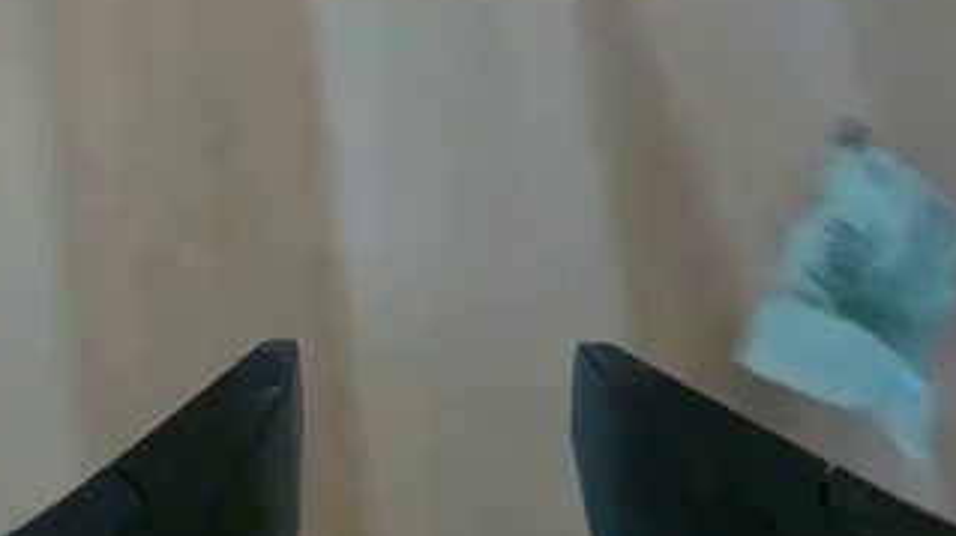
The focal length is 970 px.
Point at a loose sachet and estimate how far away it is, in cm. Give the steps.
Pixel: (852, 294)
Opposite edges: (784, 242), (948, 322)
Size in the image = √((948 − 784)² + (322 − 242)²) = 182 px
True size ≈ 2.8 cm
Depth = focal length × true size / size in the image = 970 × 2.8 / 182 = 14.9 cm
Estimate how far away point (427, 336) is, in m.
0.15
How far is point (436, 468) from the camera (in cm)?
14.9
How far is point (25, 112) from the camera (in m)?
0.15
